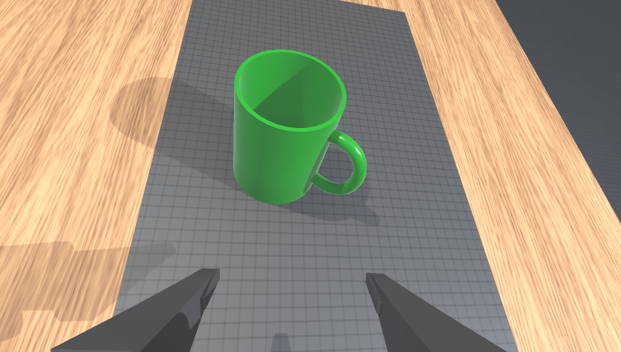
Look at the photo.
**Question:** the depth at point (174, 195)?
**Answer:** approximately 26.8 cm

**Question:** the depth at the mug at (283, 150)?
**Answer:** approximately 21.5 cm

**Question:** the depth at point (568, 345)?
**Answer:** approximately 27.2 cm

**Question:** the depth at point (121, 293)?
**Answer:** approximately 22.3 cm

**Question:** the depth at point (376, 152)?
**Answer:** approximately 33.9 cm

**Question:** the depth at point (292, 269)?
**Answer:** approximately 25.6 cm

